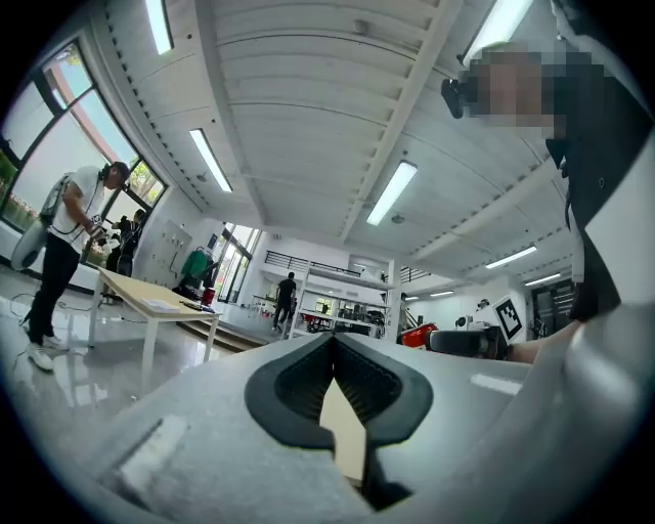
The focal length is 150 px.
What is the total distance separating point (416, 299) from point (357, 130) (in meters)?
6.50

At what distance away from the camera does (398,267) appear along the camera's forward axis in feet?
11.82

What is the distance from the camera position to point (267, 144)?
172.9 cm

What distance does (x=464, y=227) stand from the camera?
2.19 m

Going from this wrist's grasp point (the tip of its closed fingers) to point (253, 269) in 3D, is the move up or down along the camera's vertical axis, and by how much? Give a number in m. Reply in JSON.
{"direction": "down", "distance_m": 0.399}

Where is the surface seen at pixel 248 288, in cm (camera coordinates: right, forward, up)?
(-290.5, 513.6, -110.7)

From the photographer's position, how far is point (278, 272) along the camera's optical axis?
526.5cm

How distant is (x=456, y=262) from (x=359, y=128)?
13.475 ft

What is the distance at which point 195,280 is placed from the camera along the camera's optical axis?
10.910ft

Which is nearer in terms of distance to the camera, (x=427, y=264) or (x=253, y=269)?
(x=427, y=264)

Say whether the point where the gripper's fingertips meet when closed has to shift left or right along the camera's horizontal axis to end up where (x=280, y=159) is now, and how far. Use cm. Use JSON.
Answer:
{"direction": "left", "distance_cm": 69.6}

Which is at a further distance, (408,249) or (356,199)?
(408,249)

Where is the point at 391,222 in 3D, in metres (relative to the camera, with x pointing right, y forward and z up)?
(1.189, 2.805, 0.665)

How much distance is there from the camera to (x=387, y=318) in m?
2.92

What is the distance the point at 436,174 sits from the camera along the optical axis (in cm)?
161.8

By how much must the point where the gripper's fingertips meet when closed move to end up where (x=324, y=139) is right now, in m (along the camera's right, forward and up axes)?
(-0.058, 1.463, 1.446)

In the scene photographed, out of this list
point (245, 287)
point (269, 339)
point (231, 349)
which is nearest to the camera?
point (231, 349)

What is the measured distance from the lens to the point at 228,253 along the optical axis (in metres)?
4.92

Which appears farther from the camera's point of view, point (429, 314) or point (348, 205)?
point (429, 314)

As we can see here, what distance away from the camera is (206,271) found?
51.94 inches

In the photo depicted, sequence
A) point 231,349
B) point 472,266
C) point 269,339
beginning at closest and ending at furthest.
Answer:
point 231,349, point 269,339, point 472,266

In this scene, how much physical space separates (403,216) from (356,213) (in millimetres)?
867

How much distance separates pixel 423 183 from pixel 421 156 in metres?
0.45

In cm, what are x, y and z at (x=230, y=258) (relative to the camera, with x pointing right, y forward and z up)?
(-350.6, 498.6, -3.9)

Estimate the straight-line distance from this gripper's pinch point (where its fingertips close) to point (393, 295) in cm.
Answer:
340.9

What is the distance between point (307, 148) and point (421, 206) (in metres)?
1.90

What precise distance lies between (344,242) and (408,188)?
2.02 m
